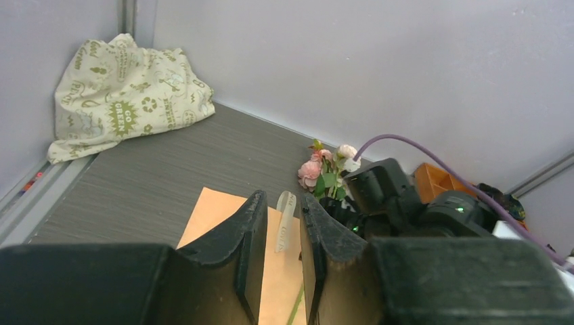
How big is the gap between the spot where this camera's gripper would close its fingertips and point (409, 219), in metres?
0.242

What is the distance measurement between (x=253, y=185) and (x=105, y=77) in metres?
0.340

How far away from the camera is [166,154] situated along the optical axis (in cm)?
58.7

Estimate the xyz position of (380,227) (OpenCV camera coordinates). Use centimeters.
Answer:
(12.0, 8.0, 37.1)

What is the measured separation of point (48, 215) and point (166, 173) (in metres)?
0.188

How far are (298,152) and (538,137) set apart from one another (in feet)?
2.164

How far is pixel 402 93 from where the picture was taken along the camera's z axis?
726 millimetres

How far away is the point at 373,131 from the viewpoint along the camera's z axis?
813mm

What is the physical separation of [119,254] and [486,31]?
2.596ft

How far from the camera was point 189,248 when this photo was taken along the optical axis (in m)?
0.077

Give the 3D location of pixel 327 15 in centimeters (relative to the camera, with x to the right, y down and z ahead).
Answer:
(8.7, -31.6, 61.6)

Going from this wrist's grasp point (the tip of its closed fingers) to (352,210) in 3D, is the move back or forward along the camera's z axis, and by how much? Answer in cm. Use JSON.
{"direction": "forward", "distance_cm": 31.3}

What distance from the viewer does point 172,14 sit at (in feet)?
2.076

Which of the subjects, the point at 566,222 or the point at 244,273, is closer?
the point at 244,273

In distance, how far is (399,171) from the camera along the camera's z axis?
0.364 m

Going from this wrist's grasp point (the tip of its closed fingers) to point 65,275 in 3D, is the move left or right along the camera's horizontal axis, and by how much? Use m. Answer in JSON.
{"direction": "left", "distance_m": 0.022}

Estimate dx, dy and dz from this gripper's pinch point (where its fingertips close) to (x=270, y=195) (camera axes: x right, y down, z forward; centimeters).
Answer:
(-3.3, 4.8, 48.1)

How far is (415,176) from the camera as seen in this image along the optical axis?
0.888m

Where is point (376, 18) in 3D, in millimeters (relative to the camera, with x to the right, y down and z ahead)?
(189, -308, 614)

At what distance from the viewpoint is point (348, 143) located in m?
0.845

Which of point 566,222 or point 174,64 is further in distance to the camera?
point 566,222

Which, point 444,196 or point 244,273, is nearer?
point 244,273

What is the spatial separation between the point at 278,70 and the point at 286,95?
72mm

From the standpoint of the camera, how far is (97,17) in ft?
1.788

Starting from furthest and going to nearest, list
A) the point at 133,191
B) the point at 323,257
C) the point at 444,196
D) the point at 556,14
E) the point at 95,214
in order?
the point at 556,14 → the point at 133,191 → the point at 95,214 → the point at 444,196 → the point at 323,257

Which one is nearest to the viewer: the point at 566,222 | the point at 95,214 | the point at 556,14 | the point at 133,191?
the point at 95,214

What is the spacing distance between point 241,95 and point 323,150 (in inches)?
10.23
